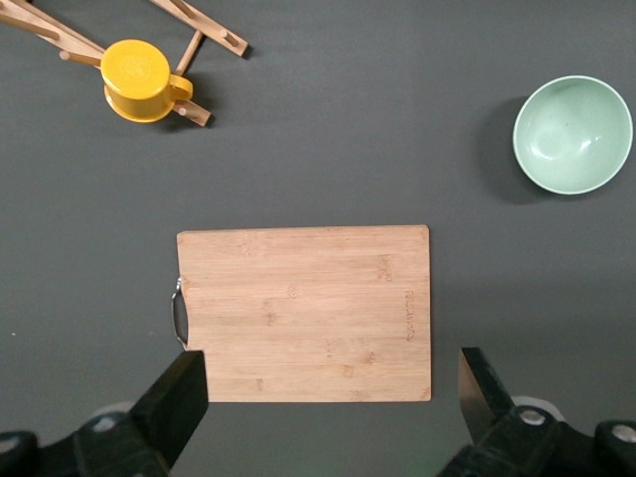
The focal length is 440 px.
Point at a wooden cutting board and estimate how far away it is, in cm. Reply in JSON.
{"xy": [305, 315], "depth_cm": 57.6}
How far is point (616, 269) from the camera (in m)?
0.562
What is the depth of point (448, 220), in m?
0.564
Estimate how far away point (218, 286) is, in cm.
57.6
